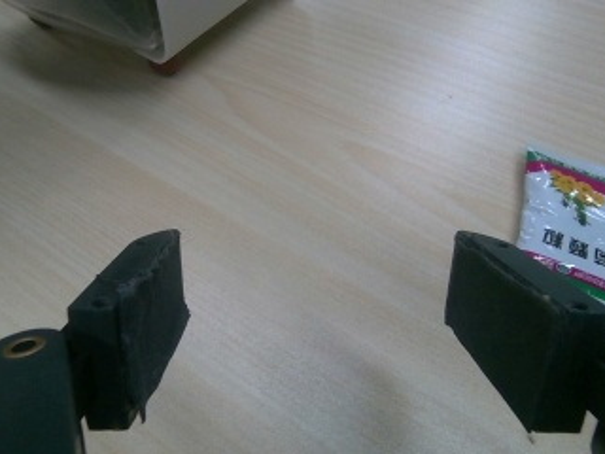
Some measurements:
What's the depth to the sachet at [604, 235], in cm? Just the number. 16
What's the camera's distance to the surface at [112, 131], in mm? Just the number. 185
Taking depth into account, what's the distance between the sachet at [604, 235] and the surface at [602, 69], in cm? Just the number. 14
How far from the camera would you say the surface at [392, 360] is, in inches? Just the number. 5
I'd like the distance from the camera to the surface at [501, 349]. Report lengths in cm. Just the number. 8
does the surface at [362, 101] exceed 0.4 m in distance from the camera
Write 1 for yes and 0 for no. 0
